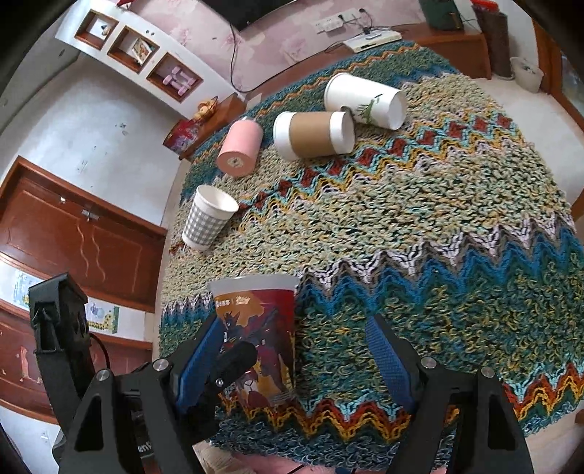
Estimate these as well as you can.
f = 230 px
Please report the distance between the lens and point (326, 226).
Approximately 0.239 metres
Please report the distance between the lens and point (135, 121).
Approximately 1.818 metres
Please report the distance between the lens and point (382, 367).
Approximately 0.088 metres
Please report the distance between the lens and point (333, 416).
Approximately 0.171 metres
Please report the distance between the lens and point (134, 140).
Approximately 1.837 metres
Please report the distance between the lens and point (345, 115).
Approximately 0.216 metres
